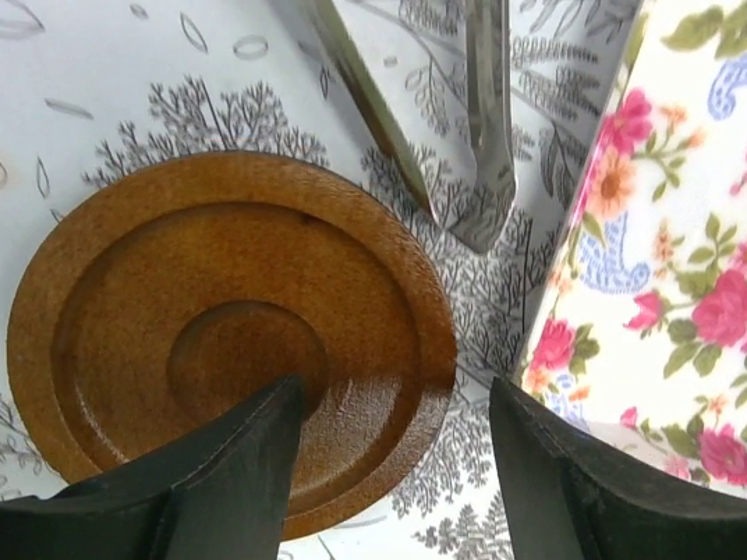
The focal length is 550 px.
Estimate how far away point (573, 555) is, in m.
0.08
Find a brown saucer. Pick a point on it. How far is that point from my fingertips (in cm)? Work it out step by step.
Where the fingertips would meet: at (395, 391), depth ≈ 14.9 cm
Brown saucer: at (213, 275), depth ≈ 13.4 cm
Forward = object depth - fingertip depth = 13.4 - 14.9 = -1.5 cm
Right of the fingertips ≈ -4.4 cm
Down from the fingertips ≈ -3.0 cm
Straight-line distance = √(forward² + right² + down²) = √((-1.5)² + (-4.4)² + (-3.0)²) = 5.5 cm
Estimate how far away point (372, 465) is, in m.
0.16
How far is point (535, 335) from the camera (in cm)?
14.4
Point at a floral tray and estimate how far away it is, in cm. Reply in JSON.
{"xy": [691, 340], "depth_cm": 17.3}
